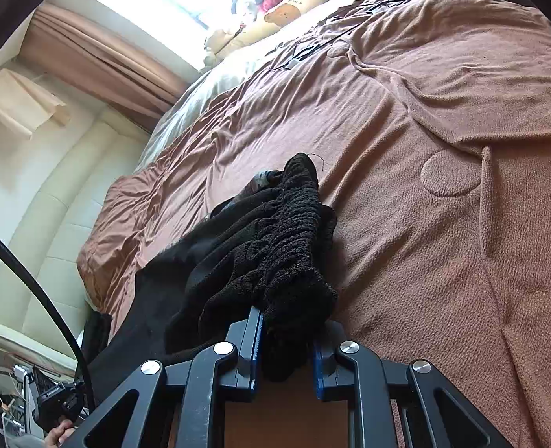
Operator: quick check: the spot at pixel <435, 89> or the spot at pixel <450, 277> closer to cam?
A. the spot at pixel <450, 277>
B. the spot at pixel <435, 89>
Robot: A.
Operator: What's the distance to the pants located at <284, 242> from the camera position?
A. 3.0 in
B. 4.5 in
Robot: B.
Operator: Compute the depth of the spot at pixel <111, 240> in camera coordinates.
A. 94.0 in
B. 27.6 in
C. 50.9 in
Robot: B.
Operator: Straight-line distance, the pants located at <284, 242> to the spot at pixel <435, 89>?
A. 4.8 in
B. 9.2 in
Robot: B.
Operator: Estimate the distance from the camera to the spot at pixel <306, 441>.
A. 2.5 in
B. 4.2 in
Robot: B.
Operator: does the spot at pixel <479, 289> sit closer to the lens than the spot at pixel <381, 292> does
A. Yes
B. No
Robot: A.
